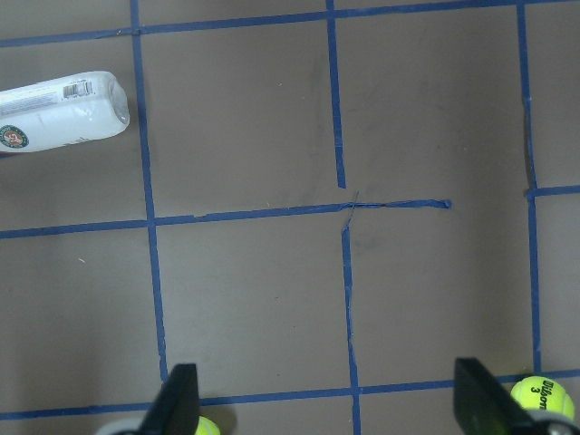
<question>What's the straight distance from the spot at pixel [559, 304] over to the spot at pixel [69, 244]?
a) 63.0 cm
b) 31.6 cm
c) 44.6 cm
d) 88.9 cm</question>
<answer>a</answer>
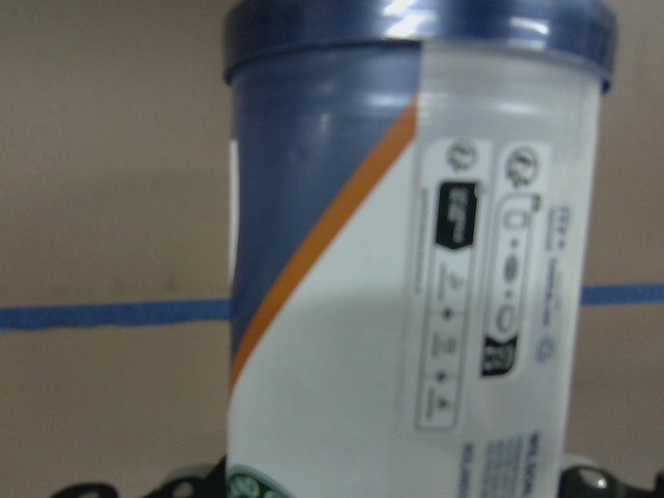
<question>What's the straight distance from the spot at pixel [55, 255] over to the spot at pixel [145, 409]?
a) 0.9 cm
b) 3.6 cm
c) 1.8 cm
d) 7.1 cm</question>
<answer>d</answer>
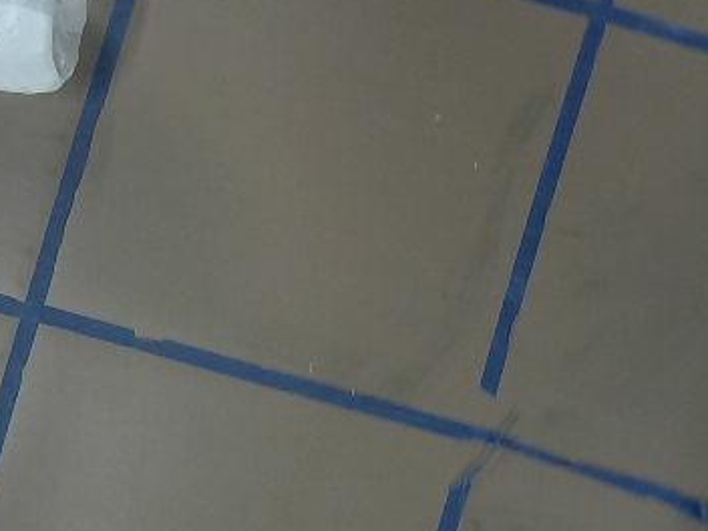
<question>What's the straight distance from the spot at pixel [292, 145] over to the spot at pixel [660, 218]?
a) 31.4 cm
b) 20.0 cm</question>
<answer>b</answer>
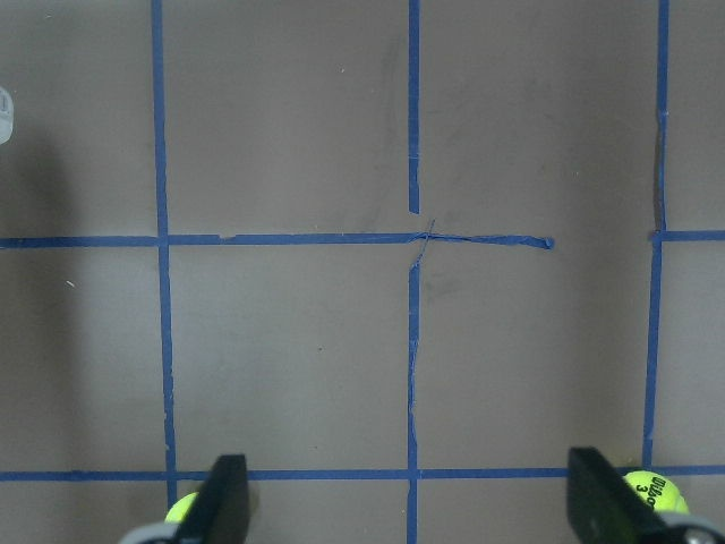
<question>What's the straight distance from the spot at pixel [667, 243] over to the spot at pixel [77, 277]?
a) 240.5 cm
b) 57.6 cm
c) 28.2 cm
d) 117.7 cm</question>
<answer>b</answer>
